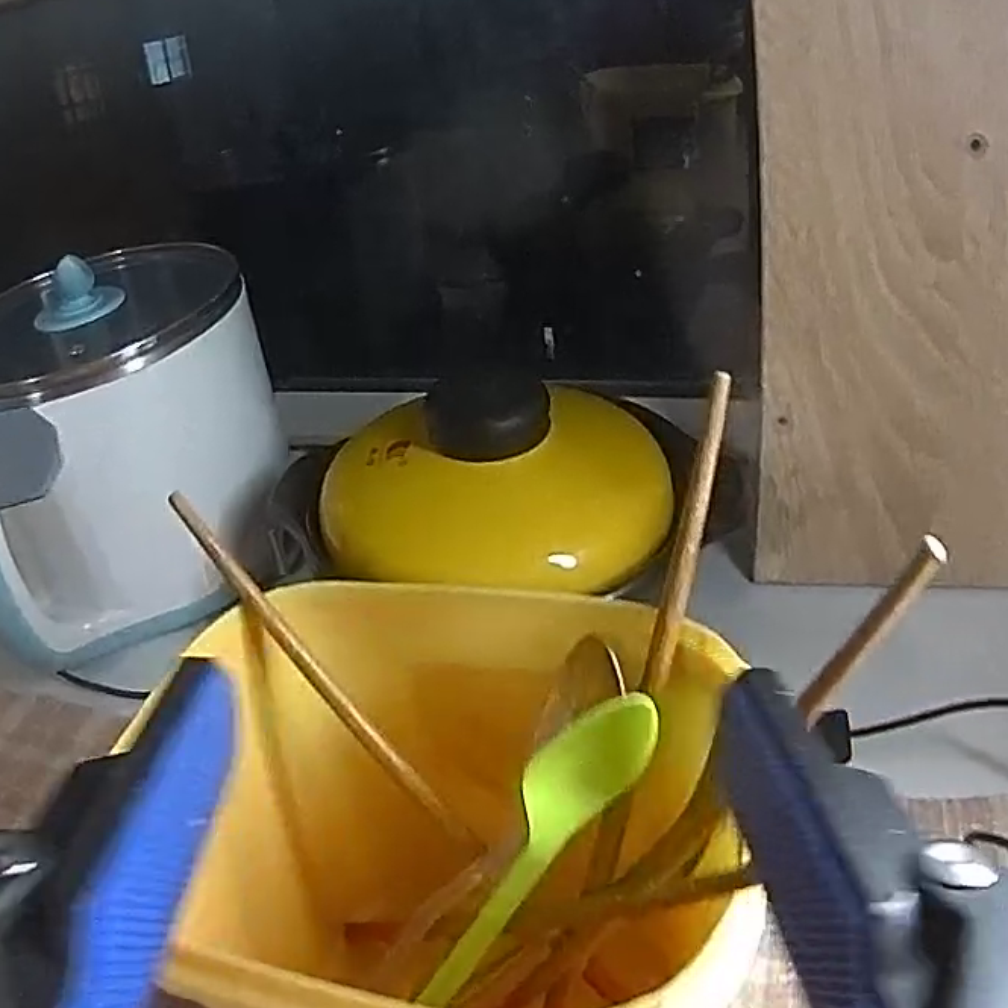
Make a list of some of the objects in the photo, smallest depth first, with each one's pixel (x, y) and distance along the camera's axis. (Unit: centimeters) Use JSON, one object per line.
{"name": "wooden chopstick", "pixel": [623, 899], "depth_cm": 19.0}
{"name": "green spoon", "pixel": [602, 755], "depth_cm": 19.3}
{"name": "wooden chopstick", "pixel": [682, 566], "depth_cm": 21.0}
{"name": "yellow pot lid", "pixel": [482, 481], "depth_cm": 35.2}

